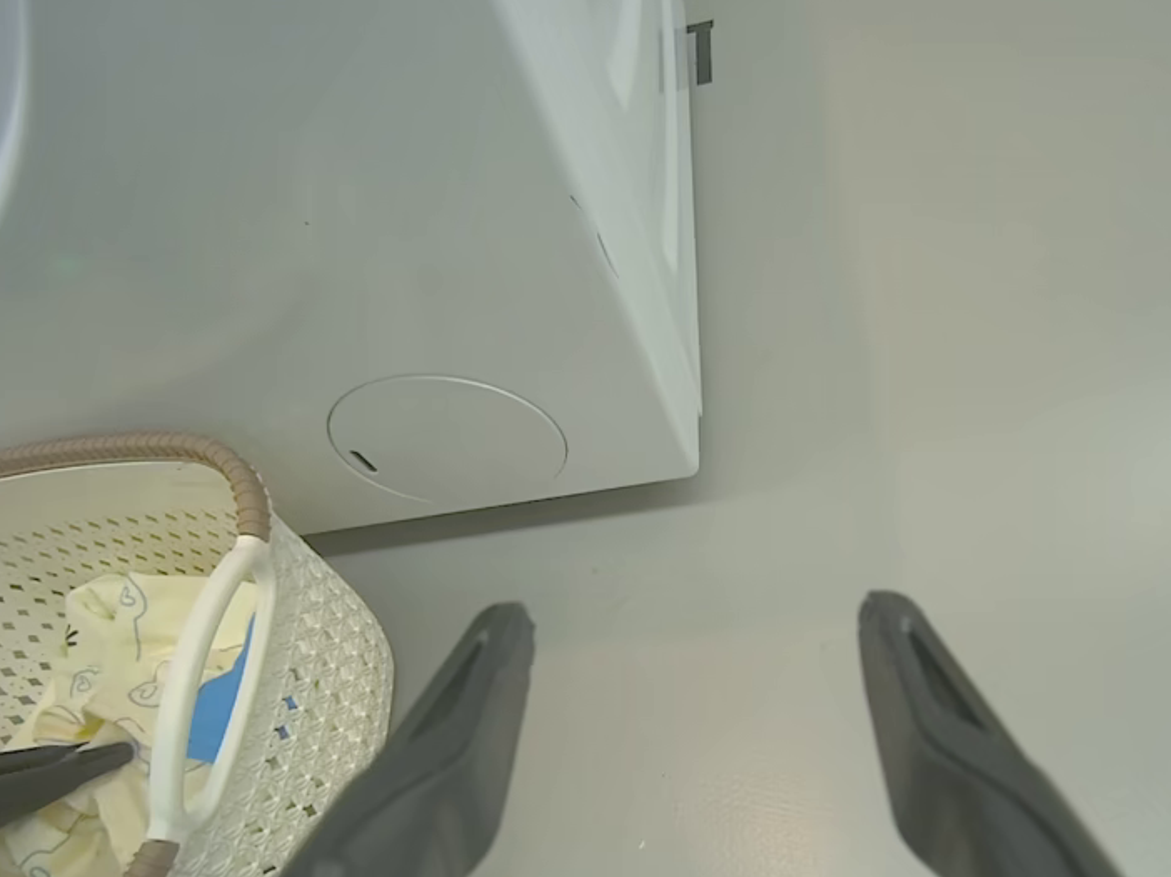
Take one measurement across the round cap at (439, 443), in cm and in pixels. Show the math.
Real size ≈ 10.8 cm
Edge pixels: (329, 443), (566, 443)
Size in the image = 566 − 329 = 237 px
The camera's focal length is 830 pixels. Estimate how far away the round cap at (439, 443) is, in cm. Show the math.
Depth = focal length × real size / size in the image = 830 × 10.8 / 237 = 37.8 cm
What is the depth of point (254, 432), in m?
0.372
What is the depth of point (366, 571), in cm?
47.6
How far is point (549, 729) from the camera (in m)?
0.404
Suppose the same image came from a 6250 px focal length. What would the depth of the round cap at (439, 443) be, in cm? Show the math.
Depth = focal length × real size / size in the image = 6250 × 10.8 / 237 = 284.8 cm
